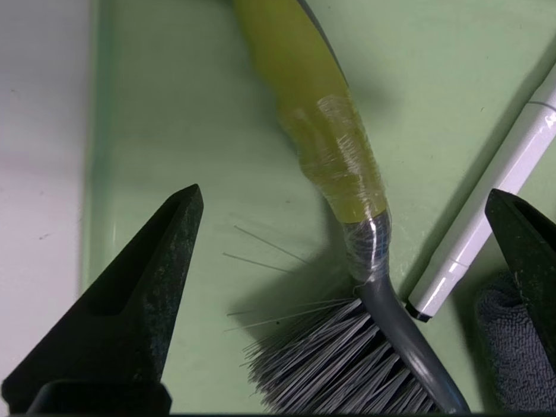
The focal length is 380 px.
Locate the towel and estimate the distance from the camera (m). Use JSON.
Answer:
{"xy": [513, 349], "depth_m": 0.166}

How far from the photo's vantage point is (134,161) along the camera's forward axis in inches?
6.66

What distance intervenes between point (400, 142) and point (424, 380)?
11.0 cm

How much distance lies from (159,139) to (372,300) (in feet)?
0.379

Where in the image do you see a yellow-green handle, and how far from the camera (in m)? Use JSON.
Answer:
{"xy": [319, 124], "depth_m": 0.139}

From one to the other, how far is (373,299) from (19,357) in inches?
6.79

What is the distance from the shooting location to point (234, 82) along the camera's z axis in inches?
6.37

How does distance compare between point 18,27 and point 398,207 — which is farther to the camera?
point 398,207

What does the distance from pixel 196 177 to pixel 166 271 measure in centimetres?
8.6

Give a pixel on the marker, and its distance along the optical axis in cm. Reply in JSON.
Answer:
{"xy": [521, 160], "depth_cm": 16.5}

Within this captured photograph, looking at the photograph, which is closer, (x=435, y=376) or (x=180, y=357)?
(x=435, y=376)

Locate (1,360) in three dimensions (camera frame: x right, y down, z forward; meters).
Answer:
(-0.132, 0.073, 0.195)

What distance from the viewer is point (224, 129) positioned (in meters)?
0.168

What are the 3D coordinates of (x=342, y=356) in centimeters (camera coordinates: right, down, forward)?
(3.2, 7.3, 18.5)

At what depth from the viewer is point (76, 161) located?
169 millimetres

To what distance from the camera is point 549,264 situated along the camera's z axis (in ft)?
0.270

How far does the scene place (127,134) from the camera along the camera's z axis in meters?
0.166

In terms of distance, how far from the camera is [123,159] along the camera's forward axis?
169 millimetres

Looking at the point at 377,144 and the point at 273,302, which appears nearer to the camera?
the point at 377,144

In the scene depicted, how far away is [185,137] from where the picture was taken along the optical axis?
168mm
